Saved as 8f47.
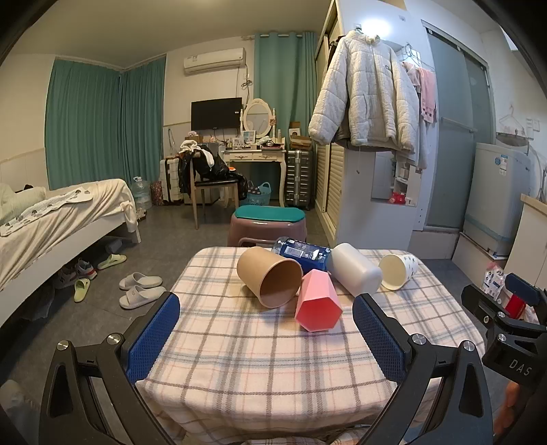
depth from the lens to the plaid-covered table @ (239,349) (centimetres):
25.6
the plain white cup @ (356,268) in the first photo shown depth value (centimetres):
33.6
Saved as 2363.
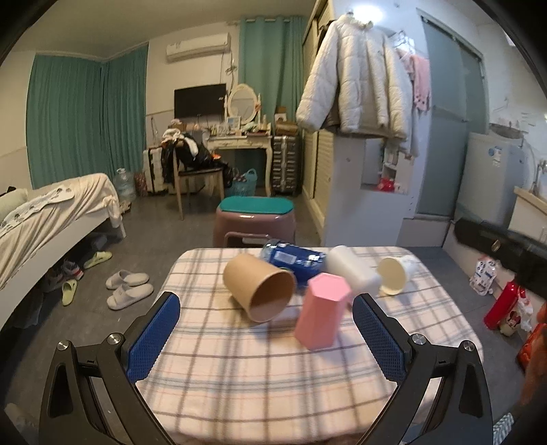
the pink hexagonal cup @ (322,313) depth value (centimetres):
22.9
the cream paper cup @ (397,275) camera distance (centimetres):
32.1
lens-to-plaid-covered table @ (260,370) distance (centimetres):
22.9
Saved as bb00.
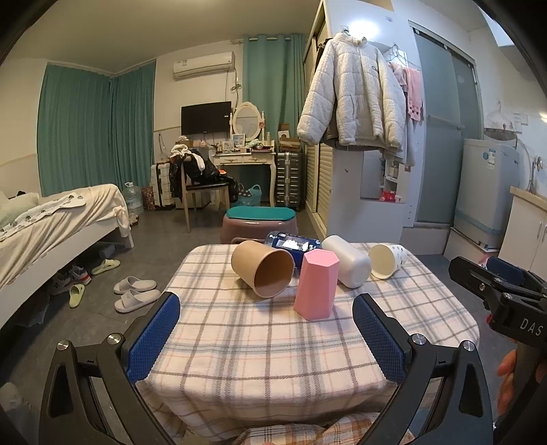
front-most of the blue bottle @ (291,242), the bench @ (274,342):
bench
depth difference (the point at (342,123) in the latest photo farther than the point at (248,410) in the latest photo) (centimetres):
73.5
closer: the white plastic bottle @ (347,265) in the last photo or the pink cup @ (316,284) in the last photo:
pink cup
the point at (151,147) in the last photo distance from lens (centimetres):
274.5
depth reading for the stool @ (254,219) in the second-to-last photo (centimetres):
78.4
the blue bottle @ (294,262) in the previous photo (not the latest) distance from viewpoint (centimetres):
34.8
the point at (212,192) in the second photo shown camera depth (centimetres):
255.8
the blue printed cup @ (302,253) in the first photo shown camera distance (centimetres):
38.5
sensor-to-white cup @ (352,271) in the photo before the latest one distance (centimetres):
31.5
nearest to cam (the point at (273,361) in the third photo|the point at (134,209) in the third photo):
point at (273,361) in the third photo
